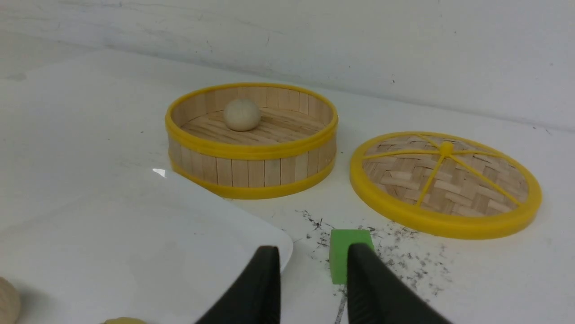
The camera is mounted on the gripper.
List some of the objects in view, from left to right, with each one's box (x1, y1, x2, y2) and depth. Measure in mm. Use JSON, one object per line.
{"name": "white cutting board", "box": [0, 169, 293, 324], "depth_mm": 391}
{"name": "beige round bun", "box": [0, 277, 21, 324], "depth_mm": 299}
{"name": "bamboo steamer basket", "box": [165, 83, 338, 199], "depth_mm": 449}
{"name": "beige round bun", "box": [223, 99, 261, 131], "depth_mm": 548}
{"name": "green block", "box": [329, 229, 374, 284], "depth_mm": 355}
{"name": "woven bamboo steamer lid", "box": [350, 132, 542, 239], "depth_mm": 448}

